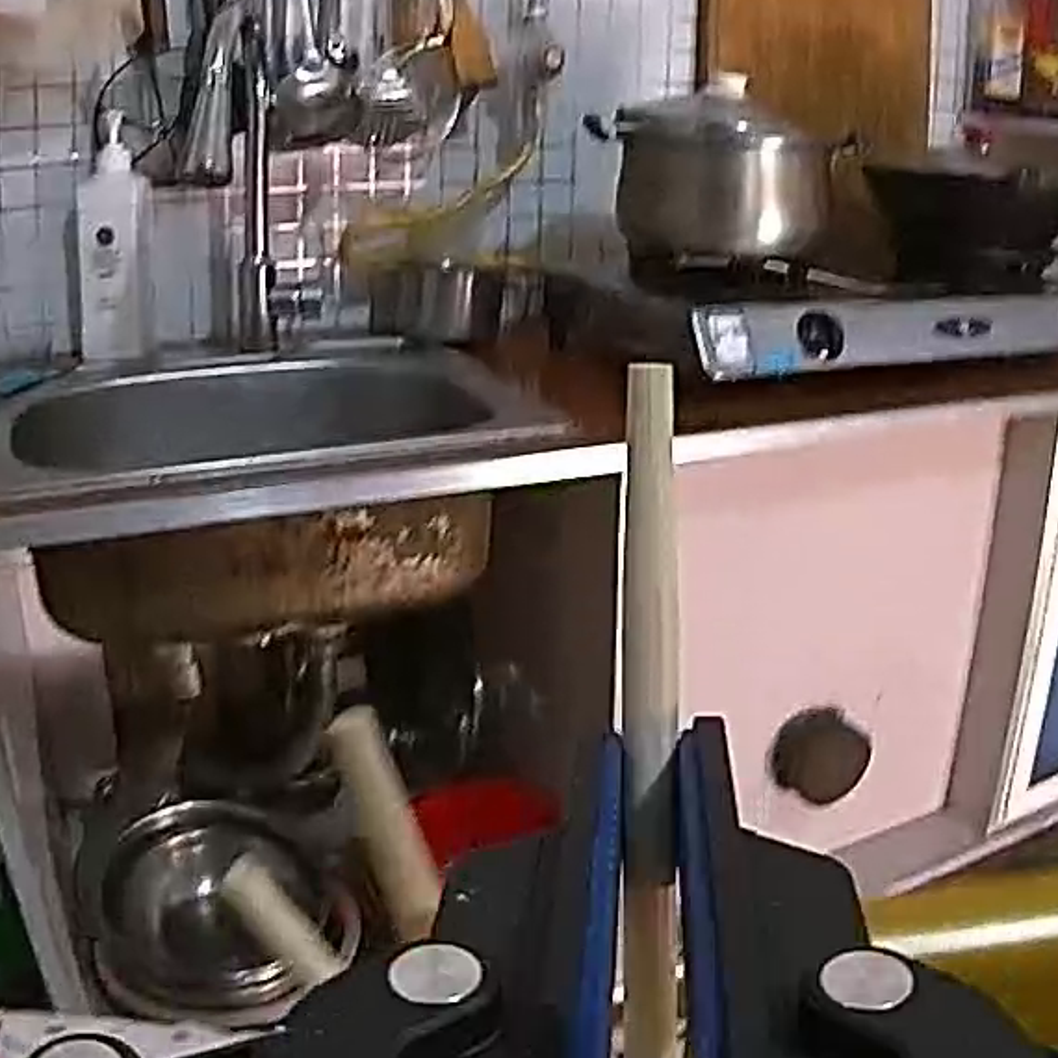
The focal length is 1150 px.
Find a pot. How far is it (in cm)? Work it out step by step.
Position in the image: (722, 184)
Edge pixels: (615, 211), (840, 142)
Apparent size = √((840 − 615)² + (211 − 142)²) = 235 px
True size ≈ 26.1 cm
Distance from the camera = focal length × true size / apparent size = 1150 × 26.1 / 235 = 127.7 cm
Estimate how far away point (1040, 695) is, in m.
1.438
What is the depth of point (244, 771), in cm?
120.7
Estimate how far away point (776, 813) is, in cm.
134.0
